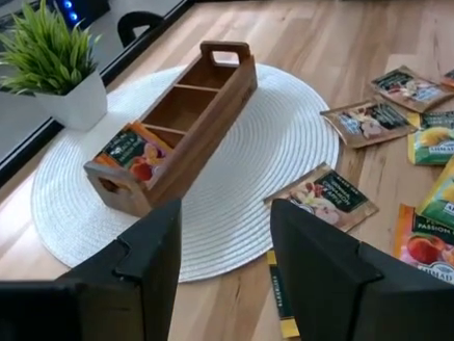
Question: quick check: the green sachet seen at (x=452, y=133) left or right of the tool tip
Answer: Looks like right.

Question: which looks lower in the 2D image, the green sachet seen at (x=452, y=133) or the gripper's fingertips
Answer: In the 2D image, the gripper's fingertips appear lower than the green sachet seen at (x=452, y=133).

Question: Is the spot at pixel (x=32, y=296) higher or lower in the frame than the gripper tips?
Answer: In the frame, the spot at pixel (x=32, y=296) appears lower than the gripper tips.

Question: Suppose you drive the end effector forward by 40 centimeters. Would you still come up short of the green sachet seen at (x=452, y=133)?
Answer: No.

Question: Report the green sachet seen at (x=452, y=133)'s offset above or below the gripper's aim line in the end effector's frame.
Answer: It's 3.3 centimeters down in the gripper's frame.

